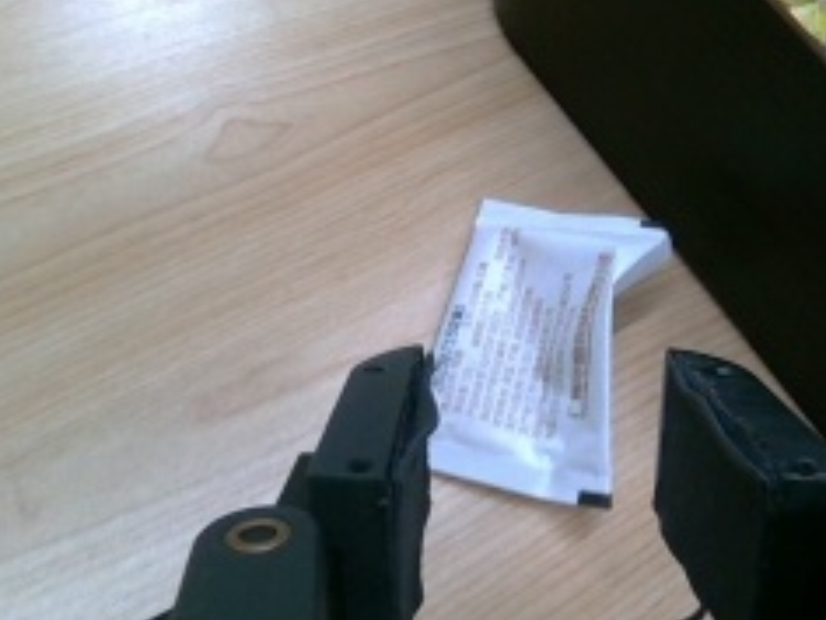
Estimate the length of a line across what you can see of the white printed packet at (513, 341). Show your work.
Physical size ≈ 3.8 cm
Endpoints: (441, 324), (611, 365)
Apparent size = √((611 - 441)² + (365 - 324)²) = 175 px
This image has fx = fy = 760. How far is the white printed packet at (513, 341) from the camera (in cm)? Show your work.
Distance = focal length × physical size / apparent size = 760 × 3.8 / 175 = 16.5 cm
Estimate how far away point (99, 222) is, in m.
0.162
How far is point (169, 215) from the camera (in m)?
0.166
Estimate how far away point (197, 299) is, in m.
0.159
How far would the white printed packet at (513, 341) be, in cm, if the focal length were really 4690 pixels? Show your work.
Distance = focal length × physical size / apparent size = 4690 × 3.8 / 175 = 101.8 cm
